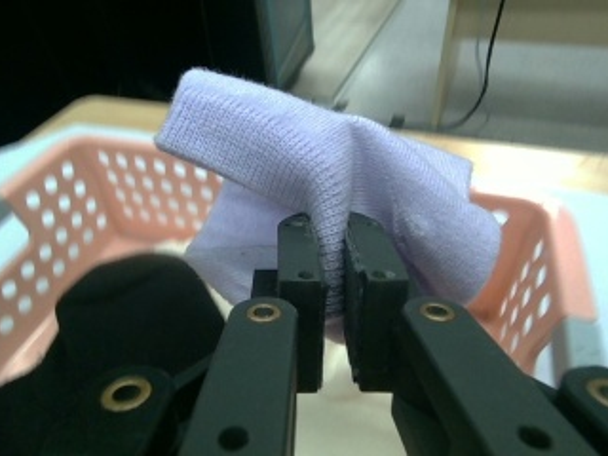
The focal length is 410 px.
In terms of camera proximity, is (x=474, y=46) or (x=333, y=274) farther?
(x=474, y=46)

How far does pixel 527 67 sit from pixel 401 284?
81.79 inches

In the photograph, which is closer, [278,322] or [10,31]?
[278,322]

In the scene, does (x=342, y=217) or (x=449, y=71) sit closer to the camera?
(x=342, y=217)

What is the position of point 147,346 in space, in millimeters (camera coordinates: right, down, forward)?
(-83, 63, 215)

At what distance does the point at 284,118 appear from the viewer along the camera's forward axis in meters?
0.104

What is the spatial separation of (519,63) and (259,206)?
2.072 metres

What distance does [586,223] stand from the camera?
0.284 metres

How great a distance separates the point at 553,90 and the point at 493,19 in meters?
0.632

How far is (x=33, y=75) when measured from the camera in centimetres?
103.5

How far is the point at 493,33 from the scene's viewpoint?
1212 mm

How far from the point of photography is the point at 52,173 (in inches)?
10.05

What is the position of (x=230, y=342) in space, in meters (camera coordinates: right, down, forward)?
(-0.011, 0.018, 0.063)

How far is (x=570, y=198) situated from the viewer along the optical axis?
30.3cm

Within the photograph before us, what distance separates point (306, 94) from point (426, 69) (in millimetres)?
547

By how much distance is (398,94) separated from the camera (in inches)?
68.38

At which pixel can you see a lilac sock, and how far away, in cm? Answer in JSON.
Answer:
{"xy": [329, 181], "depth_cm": 9.9}

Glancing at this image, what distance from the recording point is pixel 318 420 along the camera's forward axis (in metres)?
0.204
